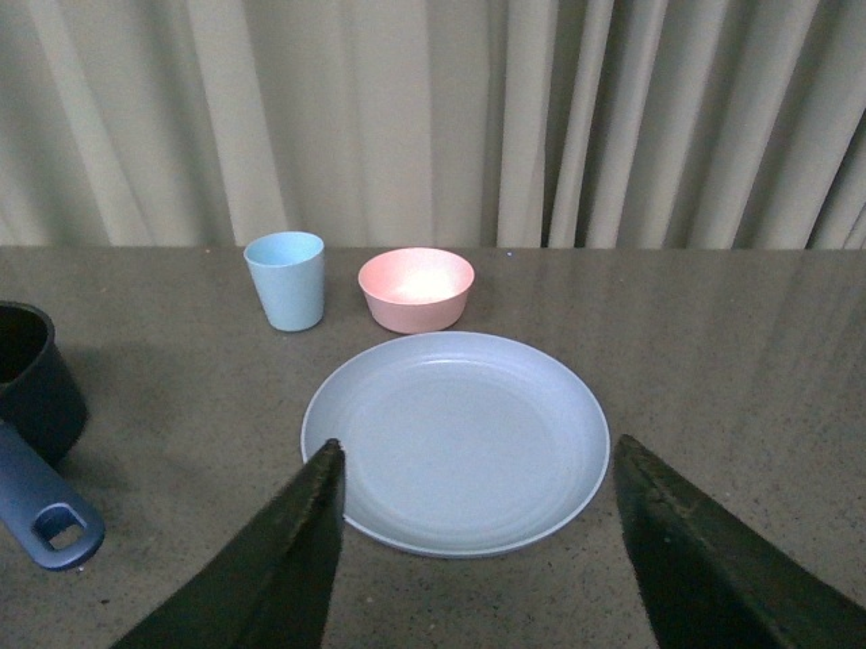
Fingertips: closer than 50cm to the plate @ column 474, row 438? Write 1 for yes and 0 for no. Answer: 1
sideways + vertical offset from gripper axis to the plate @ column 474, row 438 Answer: right 2.3cm / down 21.3cm
